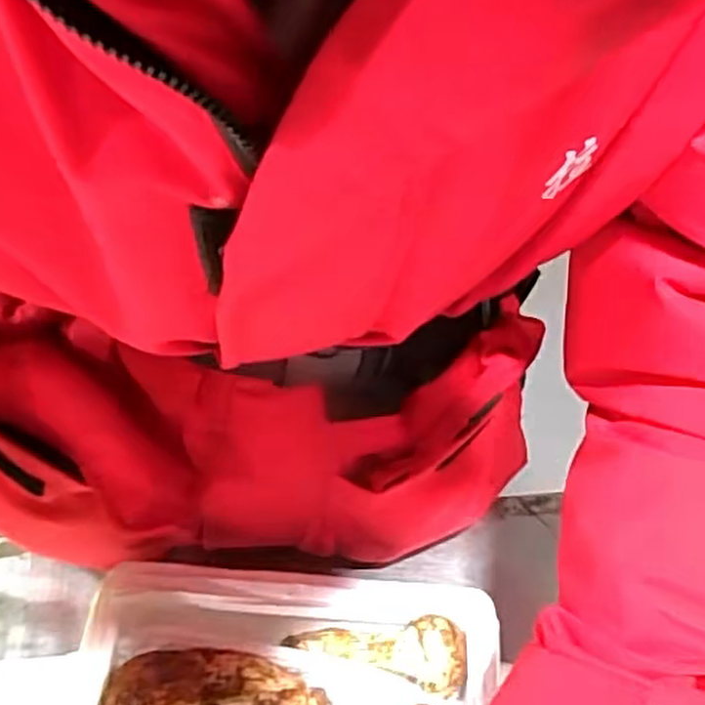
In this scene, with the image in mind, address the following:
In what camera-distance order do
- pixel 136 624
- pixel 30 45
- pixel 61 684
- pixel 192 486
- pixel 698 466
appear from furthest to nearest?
pixel 61 684 > pixel 136 624 > pixel 192 486 > pixel 698 466 > pixel 30 45

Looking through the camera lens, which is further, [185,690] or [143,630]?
[143,630]

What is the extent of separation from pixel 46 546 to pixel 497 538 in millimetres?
323

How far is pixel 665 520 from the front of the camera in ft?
0.955

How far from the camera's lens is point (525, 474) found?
0.607 meters

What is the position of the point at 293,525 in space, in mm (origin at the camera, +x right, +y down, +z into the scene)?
(-35, 106, 458)

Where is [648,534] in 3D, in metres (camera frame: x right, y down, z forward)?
(0.118, 0.073, 0.291)

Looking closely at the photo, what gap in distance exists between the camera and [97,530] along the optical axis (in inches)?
17.25

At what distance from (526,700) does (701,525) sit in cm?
9.9

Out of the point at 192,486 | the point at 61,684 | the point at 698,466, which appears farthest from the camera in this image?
the point at 61,684

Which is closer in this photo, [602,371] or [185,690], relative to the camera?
[602,371]

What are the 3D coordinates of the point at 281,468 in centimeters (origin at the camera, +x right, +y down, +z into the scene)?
(-3.8, 6.4, 41.2)

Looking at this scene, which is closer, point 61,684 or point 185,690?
point 185,690

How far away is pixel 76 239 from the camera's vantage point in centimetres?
21.4

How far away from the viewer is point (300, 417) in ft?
1.334

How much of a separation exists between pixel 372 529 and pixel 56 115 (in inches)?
13.52

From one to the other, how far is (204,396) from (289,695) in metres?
0.166

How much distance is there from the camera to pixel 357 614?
43.9cm

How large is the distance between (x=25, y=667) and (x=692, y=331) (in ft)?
1.565

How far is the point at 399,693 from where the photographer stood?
16.48 inches

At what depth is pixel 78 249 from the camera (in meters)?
0.218

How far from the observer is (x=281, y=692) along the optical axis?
1.302ft

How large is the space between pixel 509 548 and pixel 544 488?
0.058m
